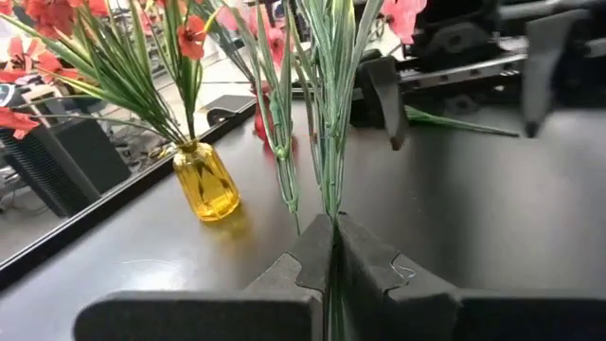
(1) Order the spot at pixel (151, 154) and the spot at pixel (491, 175) by distance to the camera: which is closest?
Solution: the spot at pixel (491, 175)
(2) In this picture, how far from the camera is the spot at pixel (115, 78) in cm?
Solution: 28.7 centimetres
(3) The spot at pixel (134, 226) closer than the spot at pixel (104, 179)?
Solution: yes
(4) The spot at pixel (475, 84) — depth in cm?
Solution: 23.2 centimetres
(5) Give me the range from the camera to the spot at pixel (92, 248). (in cm)
Solution: 42.7 centimetres
(6) how far apart the spot at pixel (115, 78) and the spot at pixel (92, 248)
(in cm)
Solution: 27.0 centimetres
